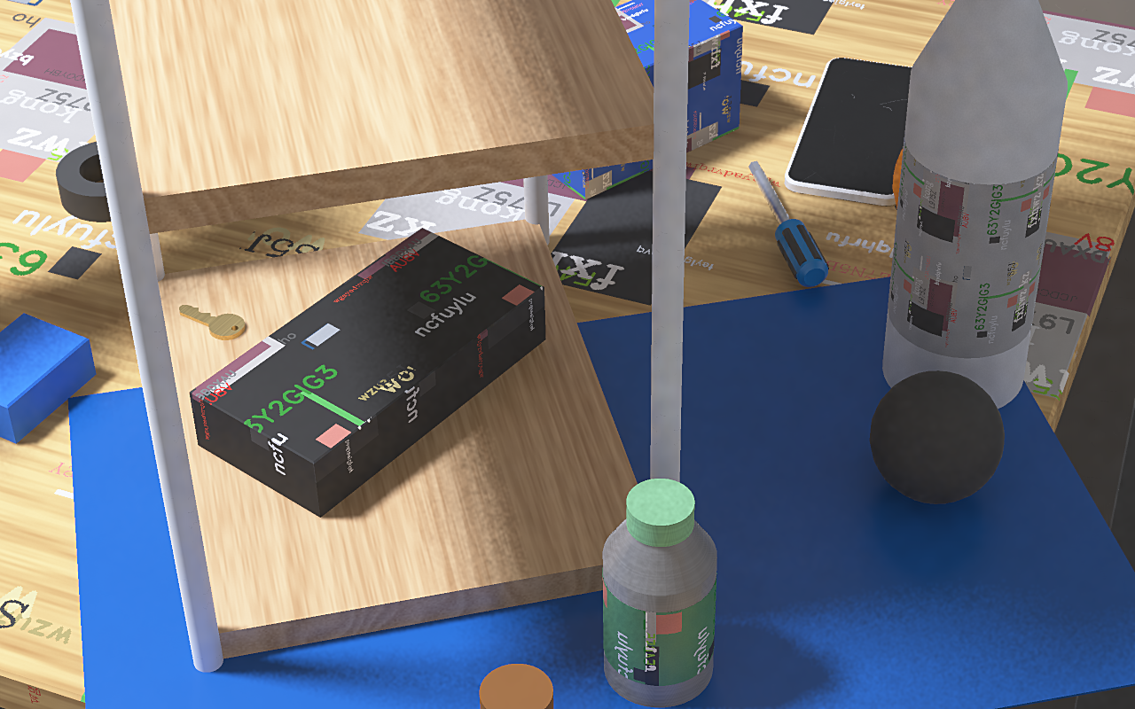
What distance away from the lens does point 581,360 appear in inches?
46.37

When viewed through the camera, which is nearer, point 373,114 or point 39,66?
point 373,114

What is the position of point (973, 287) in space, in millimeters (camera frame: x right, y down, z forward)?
(205, -34, 1109)

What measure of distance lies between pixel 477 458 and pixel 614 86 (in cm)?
26.3

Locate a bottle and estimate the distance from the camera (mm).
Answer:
[659,598], 966 mm

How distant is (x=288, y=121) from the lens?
0.909 m

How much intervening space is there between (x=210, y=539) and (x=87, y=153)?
1.164ft

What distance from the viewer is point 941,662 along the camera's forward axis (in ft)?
3.381

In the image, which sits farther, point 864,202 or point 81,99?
point 81,99

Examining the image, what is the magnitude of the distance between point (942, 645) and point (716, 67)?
0.438 m

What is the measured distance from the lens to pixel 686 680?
3.296 feet

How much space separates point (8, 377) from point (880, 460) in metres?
0.458

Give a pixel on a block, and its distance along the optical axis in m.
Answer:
[38,372], 1.165 m

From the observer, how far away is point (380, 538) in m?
1.076

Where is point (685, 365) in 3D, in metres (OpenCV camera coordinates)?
(0.065, 0.006, 1.200)

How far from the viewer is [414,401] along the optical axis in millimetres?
1112

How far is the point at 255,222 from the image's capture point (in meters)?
1.311

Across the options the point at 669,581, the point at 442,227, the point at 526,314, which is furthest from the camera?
the point at 442,227

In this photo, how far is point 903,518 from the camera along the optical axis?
3.627 ft
